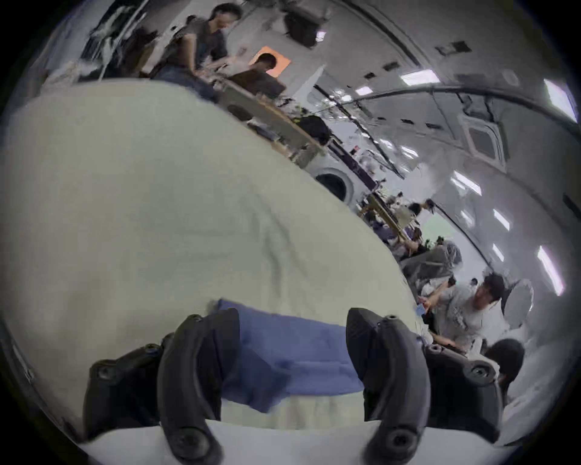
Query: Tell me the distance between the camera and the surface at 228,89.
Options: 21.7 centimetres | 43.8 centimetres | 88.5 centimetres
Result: 88.5 centimetres
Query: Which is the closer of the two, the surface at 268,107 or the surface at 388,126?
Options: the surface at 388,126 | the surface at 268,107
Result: the surface at 268,107
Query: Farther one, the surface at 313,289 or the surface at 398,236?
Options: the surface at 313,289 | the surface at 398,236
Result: the surface at 398,236
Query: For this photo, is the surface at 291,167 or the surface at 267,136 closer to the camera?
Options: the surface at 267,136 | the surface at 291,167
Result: the surface at 291,167
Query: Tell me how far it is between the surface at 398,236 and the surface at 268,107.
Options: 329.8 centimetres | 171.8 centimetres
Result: 171.8 centimetres
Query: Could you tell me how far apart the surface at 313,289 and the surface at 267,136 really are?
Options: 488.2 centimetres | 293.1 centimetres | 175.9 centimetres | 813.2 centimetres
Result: 175.9 centimetres
